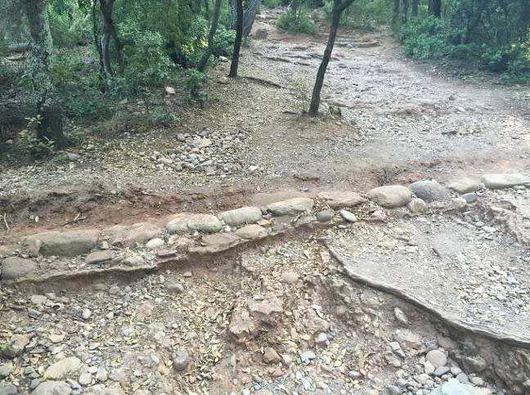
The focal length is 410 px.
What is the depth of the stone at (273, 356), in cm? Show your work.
Edge pixels: (263, 357), (281, 357)
True span ~ 13.4 cm
Span in the image = 281 - 263 = 18 px
Depth = focal length * true span / span in the image = 410 * 13.4 / 18 = 305.2 cm
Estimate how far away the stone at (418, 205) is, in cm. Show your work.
Edge pixels: (406, 206), (427, 206)
True span ~ 22.4 cm
Span in the image = 427 - 406 = 21 px
Depth = focal length * true span / span in the image = 410 * 22.4 / 21 = 437.3 cm
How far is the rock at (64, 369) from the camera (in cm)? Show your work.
Edge pixels: (44, 378), (79, 359)
True span ~ 26.6 cm
Span in the image = sqrt((79 - 44)**2 + (378 - 359)**2) = 40 px
Depth = focal length * true span / span in the image = 410 * 26.6 / 40 = 272.6 cm
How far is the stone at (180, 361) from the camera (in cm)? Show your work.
Edge pixels: (181, 349), (181, 371)
True span ~ 16.3 cm
Span in the image = 371 - 349 = 22 px
Depth = focal length * true span / span in the image = 410 * 16.3 / 22 = 303.8 cm
